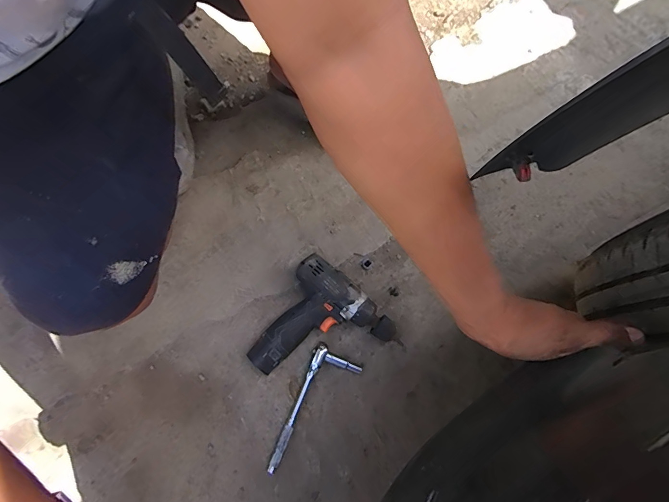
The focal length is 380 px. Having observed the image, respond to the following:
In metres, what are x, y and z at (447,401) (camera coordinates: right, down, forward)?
(0.177, 0.235, 0.593)

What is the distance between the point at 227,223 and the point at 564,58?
763 mm

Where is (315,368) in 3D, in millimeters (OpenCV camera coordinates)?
(-29, 179, 576)

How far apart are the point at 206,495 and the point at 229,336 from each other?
221mm

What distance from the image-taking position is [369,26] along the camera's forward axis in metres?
0.21

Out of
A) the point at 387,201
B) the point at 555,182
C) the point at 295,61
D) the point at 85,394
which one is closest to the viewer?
the point at 295,61

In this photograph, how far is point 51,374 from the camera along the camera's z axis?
1.846 ft

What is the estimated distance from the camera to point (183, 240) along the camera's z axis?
2.082 feet

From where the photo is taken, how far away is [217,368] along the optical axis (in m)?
0.59

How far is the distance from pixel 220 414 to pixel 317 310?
0.700 feet

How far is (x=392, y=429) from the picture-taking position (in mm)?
577

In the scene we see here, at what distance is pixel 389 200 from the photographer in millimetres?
281

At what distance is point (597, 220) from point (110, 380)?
0.87 m

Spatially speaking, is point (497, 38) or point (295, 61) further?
point (497, 38)

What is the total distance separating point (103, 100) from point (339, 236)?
1.315 feet

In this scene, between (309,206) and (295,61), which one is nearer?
(295,61)

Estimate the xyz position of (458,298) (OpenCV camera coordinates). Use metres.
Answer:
(0.107, 0.042, 0.329)

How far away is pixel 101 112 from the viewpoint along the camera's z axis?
0.34 metres

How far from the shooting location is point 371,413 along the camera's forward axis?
23.05 inches

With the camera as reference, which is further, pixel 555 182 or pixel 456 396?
pixel 555 182

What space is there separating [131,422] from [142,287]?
33.6cm

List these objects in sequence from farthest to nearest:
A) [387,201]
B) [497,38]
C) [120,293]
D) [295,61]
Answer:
[497,38], [120,293], [387,201], [295,61]

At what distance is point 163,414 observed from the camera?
1.863 ft
